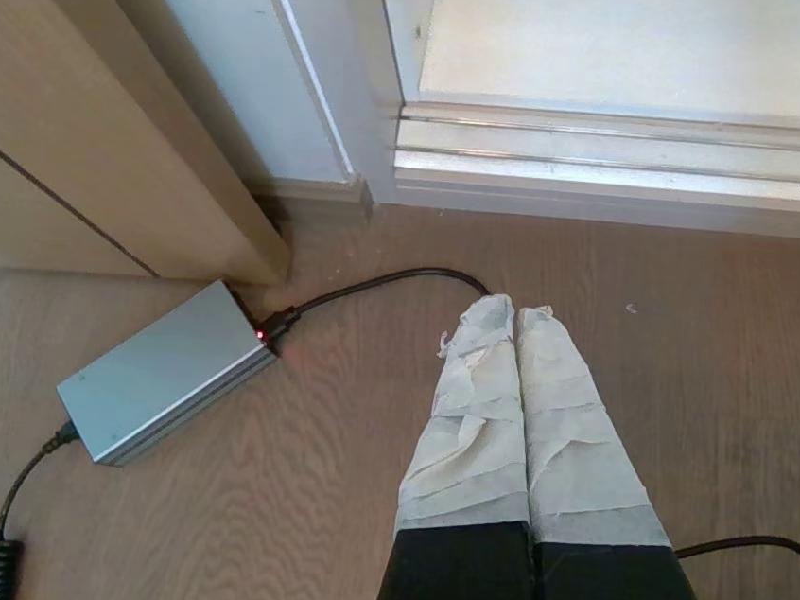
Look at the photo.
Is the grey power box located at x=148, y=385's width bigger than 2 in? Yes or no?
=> Yes
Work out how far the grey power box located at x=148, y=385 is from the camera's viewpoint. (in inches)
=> Roughly 26 in from the viewpoint.
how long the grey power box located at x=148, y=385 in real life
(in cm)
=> Estimated 21 cm.
